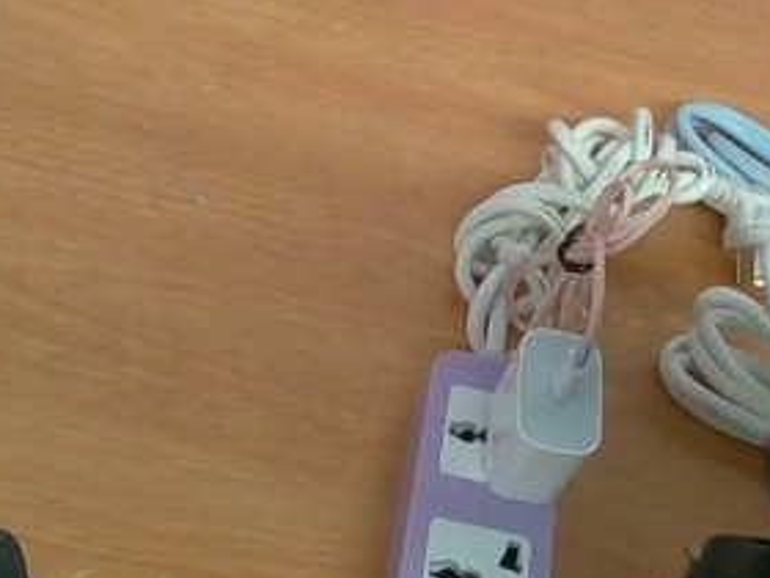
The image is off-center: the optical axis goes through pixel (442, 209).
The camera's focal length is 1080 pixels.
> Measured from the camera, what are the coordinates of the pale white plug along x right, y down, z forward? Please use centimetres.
(3.2, 6.2, 33.3)
